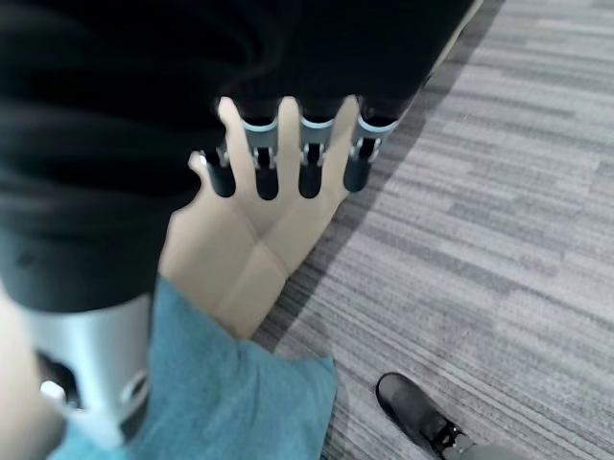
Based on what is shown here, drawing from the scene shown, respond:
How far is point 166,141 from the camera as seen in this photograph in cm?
5.5

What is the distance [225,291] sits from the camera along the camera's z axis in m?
0.403

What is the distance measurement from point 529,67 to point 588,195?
1.266 feet

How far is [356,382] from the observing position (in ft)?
1.711

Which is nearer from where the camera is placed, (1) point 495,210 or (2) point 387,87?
(2) point 387,87

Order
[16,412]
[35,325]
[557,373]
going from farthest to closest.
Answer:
[557,373] → [16,412] → [35,325]

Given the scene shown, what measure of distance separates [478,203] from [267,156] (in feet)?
1.985

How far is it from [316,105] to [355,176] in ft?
0.189

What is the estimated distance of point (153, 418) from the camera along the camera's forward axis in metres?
0.226

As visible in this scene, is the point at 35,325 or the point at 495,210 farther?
the point at 495,210

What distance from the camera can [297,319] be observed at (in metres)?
0.594

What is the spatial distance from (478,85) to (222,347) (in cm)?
86.4

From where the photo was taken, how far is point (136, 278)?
6.6cm

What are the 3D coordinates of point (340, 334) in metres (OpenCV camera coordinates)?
(0.088, 0.167, 0.561)

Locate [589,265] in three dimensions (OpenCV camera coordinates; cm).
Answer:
(51.0, 3.6, 51.8)

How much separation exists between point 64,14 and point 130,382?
0.075 m

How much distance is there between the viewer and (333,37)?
0.062 m

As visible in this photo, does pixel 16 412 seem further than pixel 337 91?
Yes

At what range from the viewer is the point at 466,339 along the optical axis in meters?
0.511

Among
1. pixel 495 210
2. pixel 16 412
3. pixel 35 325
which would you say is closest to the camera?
pixel 35 325

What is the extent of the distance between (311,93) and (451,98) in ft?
2.803

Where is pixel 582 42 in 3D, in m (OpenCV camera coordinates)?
(0.723, -0.504, 0.735)

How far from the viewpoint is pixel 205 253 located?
1.120 feet
